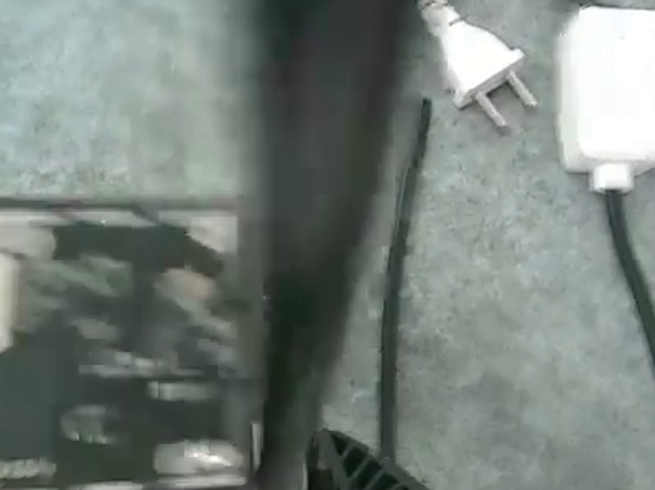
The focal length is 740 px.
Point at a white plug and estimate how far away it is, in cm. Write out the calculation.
Pixel: (614, 51)
Edge pixels: (615, 9), (615, 189)
Size in pixels = 189 - 9 = 180 px
Physical size ≈ 5.5 cm
Depth = focal length * physical size / size in pixels = 740 * 5.5 / 180 = 22.6 cm
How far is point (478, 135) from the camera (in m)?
0.24
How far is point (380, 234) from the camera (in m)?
0.23
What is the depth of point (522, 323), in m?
0.23
